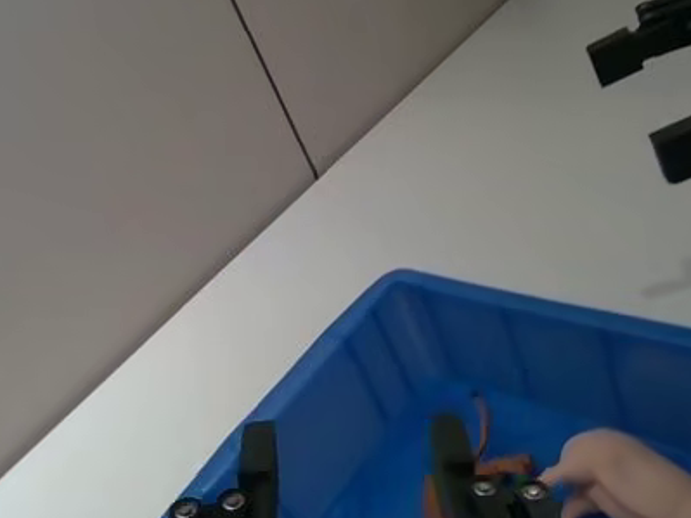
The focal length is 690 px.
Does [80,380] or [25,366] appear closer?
[25,366]

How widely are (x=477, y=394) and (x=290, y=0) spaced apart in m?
0.411

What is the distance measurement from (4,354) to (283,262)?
0.699 ft

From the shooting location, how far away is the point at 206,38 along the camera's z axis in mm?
553

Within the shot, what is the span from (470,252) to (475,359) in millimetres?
129

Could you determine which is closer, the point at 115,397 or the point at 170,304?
the point at 115,397

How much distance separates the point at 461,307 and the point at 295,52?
37.6 cm

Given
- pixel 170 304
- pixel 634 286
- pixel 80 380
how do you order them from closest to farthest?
pixel 634 286
pixel 80 380
pixel 170 304

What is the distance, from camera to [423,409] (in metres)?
0.375

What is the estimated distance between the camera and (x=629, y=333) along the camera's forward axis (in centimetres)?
27.2

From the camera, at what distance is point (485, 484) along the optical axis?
0.548 feet

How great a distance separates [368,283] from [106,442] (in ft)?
0.676

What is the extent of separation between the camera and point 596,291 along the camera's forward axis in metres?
0.396

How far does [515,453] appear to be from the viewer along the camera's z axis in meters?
0.330

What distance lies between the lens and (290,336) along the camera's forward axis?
0.470m

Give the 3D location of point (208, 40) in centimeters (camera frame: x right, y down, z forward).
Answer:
(-11.4, -18.2, 55.5)

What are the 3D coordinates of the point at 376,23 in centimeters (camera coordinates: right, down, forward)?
(3.2, -24.3, 69.2)

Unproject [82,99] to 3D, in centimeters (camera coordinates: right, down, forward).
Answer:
(-19.2, -11.6, 48.4)

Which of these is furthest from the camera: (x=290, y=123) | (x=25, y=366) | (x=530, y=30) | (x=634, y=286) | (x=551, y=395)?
(x=530, y=30)

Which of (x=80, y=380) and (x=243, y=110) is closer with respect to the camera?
(x=80, y=380)

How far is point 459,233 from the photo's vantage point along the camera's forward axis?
0.491m

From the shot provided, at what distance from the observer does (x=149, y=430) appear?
1.470ft

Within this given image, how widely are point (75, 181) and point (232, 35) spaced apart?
0.188 metres
